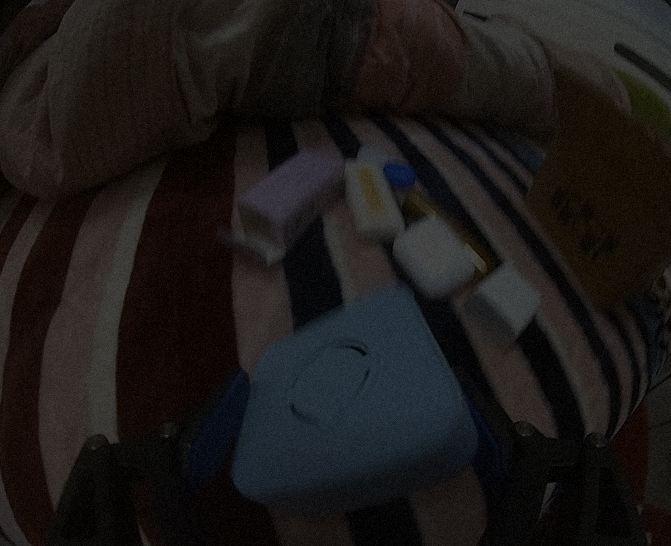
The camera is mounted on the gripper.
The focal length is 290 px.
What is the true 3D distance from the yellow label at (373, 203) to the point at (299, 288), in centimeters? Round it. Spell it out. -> Nine centimetres
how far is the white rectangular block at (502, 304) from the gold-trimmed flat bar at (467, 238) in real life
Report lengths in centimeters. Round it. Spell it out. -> Six centimetres
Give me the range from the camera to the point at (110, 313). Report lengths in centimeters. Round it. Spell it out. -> Fourteen centimetres
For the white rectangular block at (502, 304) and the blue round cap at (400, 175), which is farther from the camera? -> The blue round cap
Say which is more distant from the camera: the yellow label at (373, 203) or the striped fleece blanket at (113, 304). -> The yellow label
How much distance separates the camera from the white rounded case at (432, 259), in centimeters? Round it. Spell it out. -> Eighteen centimetres
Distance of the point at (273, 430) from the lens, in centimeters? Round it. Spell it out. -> Nine centimetres
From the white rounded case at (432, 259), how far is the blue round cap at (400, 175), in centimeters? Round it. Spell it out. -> Ten centimetres
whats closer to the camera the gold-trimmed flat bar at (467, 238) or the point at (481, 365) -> The point at (481, 365)
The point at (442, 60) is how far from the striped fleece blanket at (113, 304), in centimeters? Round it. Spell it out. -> Forty-two centimetres
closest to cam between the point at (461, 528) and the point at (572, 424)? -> The point at (461, 528)
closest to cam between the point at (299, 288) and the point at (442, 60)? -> The point at (299, 288)
